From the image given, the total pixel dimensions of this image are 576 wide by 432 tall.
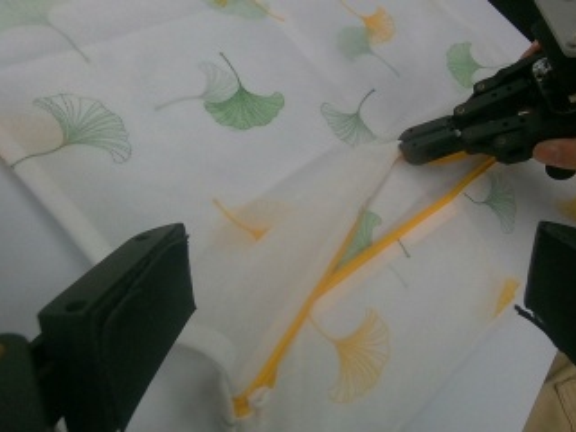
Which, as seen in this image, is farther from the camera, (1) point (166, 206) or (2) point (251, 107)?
(2) point (251, 107)

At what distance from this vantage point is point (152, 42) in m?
0.259

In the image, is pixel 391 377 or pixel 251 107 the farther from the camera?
pixel 251 107

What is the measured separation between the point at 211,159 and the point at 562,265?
0.195m

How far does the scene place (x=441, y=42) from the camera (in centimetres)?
36.2

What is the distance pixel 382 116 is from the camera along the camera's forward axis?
0.298 m

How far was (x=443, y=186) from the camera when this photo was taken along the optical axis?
0.287 metres

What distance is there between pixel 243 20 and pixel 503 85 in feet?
0.632

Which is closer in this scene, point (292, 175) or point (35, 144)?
point (35, 144)

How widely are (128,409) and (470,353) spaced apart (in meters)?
0.228

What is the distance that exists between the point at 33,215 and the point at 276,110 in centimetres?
15.2

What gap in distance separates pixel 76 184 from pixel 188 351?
0.335 ft

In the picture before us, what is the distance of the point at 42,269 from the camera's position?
18.8 centimetres

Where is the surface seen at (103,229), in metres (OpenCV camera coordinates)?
(-0.091, 0.007, 0.203)

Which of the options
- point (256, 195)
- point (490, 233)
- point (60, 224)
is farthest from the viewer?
point (490, 233)

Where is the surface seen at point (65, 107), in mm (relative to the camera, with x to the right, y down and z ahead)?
(-121, -60, 223)

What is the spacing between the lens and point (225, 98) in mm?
259

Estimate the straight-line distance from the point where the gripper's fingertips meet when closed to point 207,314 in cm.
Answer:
11.5

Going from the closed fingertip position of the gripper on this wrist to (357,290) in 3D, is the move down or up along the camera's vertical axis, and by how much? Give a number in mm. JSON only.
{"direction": "down", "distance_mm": 37}

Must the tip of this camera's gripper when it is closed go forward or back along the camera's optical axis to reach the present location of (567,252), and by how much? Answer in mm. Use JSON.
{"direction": "back", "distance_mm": 35}

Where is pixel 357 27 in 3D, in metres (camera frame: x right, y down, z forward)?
(0.060, -0.162, 0.332)

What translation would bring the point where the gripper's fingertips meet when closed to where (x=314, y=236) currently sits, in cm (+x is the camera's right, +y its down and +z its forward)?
(-0.3, 0.5, 12.5)

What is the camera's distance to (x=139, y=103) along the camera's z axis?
238 mm

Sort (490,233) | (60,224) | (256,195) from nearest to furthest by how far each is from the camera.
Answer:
(60,224)
(256,195)
(490,233)

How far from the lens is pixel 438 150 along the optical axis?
0.881ft

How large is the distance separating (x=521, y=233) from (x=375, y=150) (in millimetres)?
136

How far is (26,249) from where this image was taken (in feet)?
0.619
